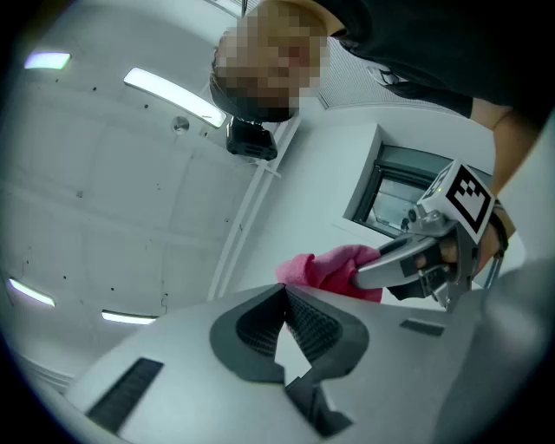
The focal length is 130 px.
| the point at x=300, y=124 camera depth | 1.86 m |
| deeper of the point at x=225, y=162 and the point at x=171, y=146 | The point at x=225, y=162 |
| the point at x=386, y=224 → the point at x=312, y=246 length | 0.81 m |
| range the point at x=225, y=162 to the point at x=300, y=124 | 1.37 m |
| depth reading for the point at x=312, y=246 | 1.34 m |
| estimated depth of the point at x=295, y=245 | 1.50 m |
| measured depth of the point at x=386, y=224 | 1.12 m |
